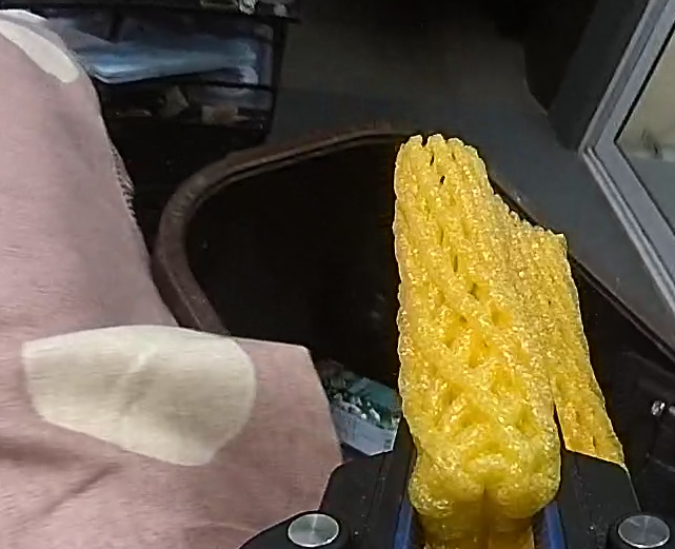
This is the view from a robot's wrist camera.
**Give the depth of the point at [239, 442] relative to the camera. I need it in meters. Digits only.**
0.19

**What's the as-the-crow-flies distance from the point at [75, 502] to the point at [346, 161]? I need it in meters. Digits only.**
0.28

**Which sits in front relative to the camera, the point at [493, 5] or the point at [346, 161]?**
point at [346, 161]

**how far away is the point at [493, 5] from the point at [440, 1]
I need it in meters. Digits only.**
0.23

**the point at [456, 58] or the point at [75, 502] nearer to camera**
point at [75, 502]

